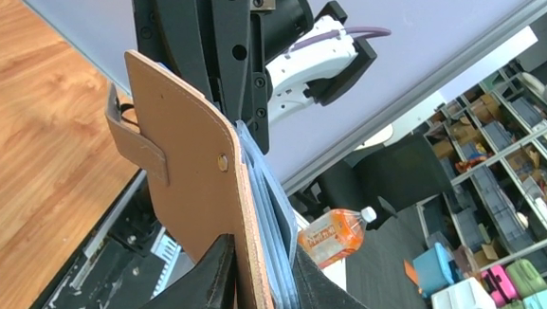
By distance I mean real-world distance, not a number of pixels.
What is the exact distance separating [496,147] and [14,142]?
17.412ft

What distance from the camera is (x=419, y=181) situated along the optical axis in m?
2.541

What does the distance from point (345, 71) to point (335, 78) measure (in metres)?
0.019

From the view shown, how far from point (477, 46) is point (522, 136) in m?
4.905

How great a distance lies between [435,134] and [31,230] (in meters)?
6.011

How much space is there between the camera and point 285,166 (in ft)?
3.187

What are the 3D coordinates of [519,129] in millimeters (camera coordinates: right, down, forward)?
(2976, -298, 5003)

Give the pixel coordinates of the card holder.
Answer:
(189, 155)

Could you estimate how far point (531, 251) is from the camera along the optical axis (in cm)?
385.2

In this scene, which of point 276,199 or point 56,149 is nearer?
point 276,199

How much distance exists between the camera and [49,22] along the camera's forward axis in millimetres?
852

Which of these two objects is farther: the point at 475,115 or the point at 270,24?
the point at 475,115

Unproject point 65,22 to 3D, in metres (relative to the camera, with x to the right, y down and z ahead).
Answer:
(-0.431, -0.273, 0.860)

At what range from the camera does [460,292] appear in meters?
3.369

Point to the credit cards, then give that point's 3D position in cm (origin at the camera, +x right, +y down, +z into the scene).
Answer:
(274, 212), at (0.0, 1.9, 13.2)

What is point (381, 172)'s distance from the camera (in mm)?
2638

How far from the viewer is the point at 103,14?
848mm

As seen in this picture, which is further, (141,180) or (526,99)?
(526,99)

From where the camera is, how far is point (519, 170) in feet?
15.314
